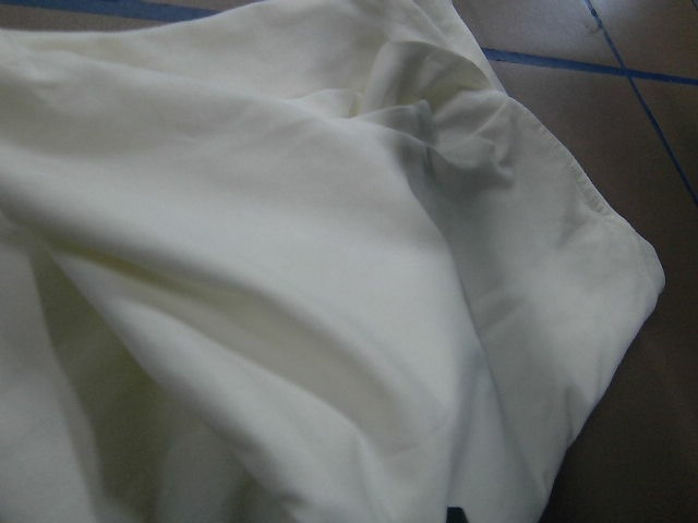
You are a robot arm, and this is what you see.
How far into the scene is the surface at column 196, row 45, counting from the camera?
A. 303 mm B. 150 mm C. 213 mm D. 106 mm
C.
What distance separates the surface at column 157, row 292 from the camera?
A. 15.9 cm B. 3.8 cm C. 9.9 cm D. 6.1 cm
A.
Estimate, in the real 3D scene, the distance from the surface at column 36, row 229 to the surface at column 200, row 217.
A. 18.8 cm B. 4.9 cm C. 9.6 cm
B.
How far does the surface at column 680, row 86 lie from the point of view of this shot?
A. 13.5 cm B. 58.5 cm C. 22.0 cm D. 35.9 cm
B.
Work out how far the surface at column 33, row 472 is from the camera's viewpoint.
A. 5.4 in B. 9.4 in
A.
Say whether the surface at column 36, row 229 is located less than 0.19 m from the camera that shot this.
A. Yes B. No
A.
